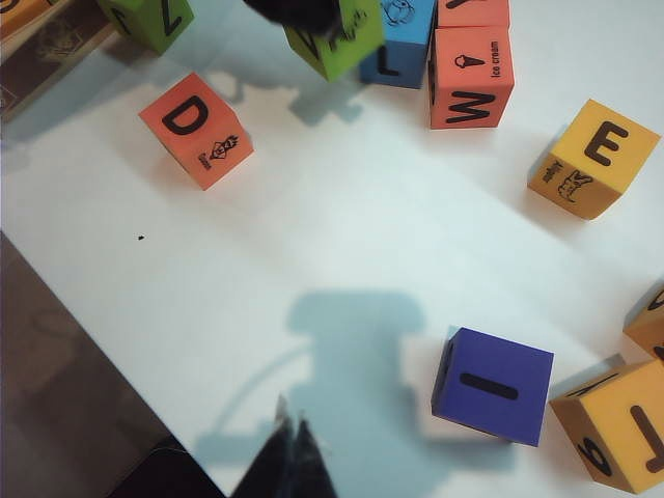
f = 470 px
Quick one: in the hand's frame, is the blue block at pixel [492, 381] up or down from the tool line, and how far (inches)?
4.5 in down
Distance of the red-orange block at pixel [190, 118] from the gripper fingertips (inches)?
11.1 in
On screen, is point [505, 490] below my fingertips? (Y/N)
Y
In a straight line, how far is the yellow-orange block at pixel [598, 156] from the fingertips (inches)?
11.0 in
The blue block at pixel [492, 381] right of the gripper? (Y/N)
Y
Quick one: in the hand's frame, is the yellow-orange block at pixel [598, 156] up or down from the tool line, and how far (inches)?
1.0 in down
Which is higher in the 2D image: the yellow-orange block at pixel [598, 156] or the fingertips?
the yellow-orange block at pixel [598, 156]
